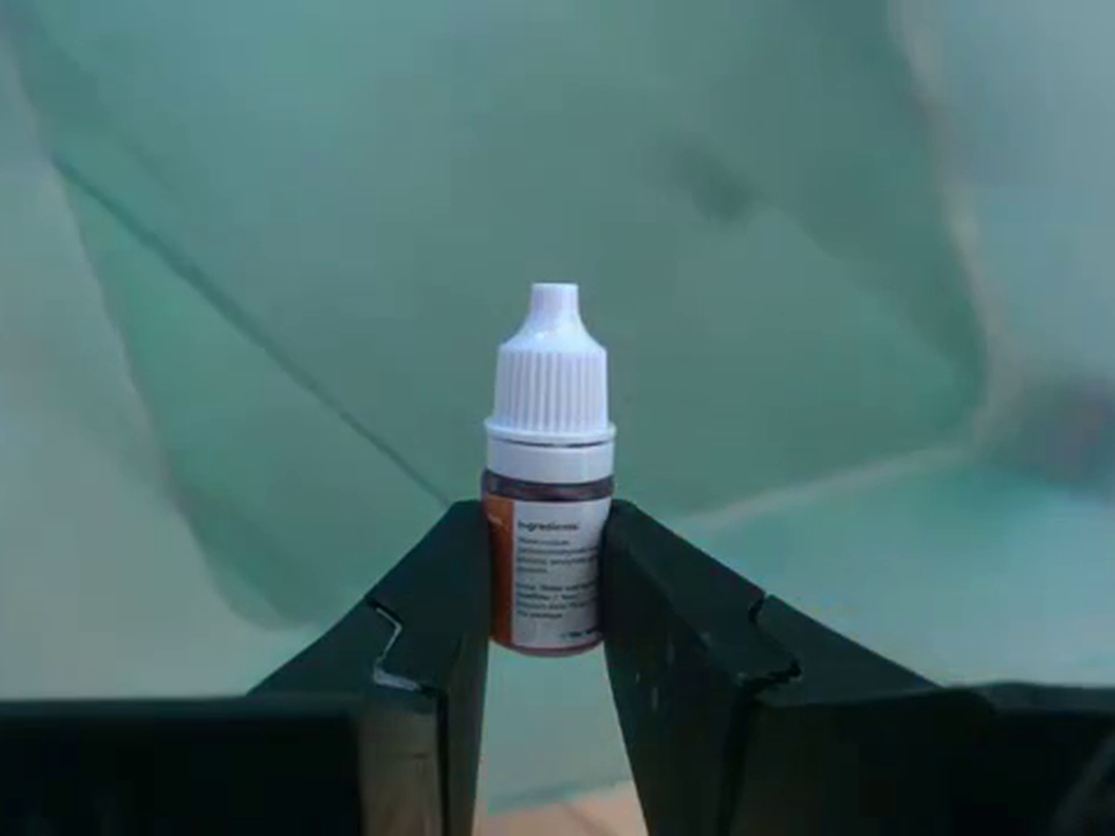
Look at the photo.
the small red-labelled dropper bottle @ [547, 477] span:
5 centimetres.
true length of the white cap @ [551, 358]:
2 centimetres.
